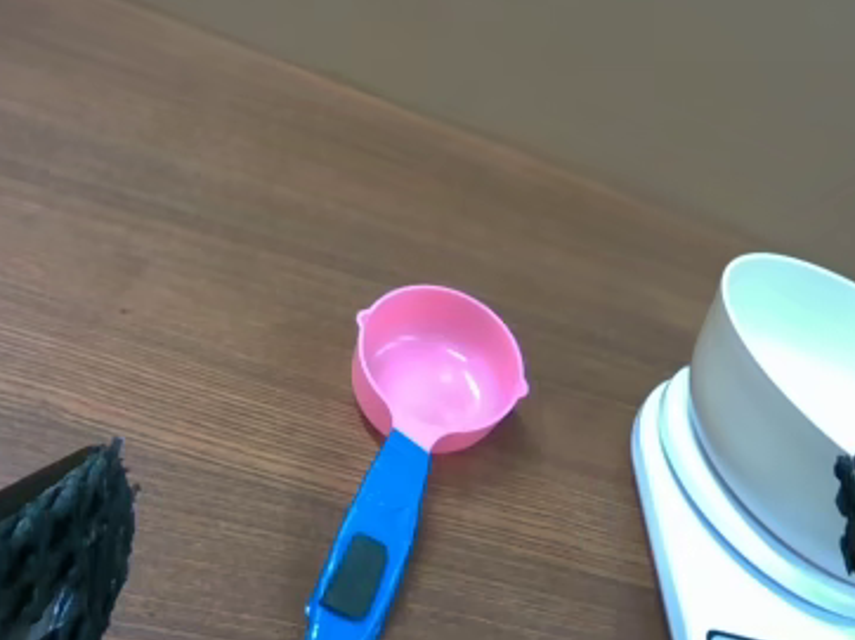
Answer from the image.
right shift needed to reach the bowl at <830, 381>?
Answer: Yes
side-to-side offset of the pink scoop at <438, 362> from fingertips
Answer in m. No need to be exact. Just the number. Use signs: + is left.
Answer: 0.03
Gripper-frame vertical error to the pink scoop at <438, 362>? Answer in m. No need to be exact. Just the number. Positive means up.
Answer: -0.15
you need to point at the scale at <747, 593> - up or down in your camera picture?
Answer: down
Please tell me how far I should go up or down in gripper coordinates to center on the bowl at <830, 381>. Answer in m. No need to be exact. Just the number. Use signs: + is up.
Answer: -0.18
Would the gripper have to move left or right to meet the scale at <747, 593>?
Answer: right
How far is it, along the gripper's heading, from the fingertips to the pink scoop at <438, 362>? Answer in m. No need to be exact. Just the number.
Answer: 0.23
